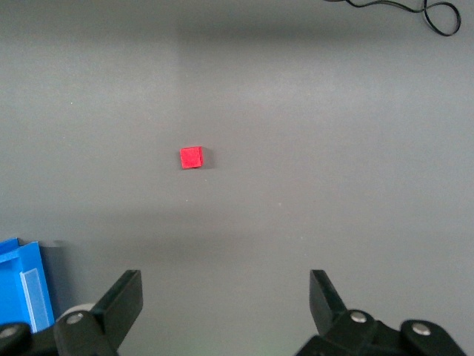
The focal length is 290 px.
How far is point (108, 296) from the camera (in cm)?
12.2
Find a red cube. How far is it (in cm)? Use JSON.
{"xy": [191, 155], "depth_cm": 54.7}
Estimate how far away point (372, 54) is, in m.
0.54
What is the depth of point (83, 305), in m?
0.64
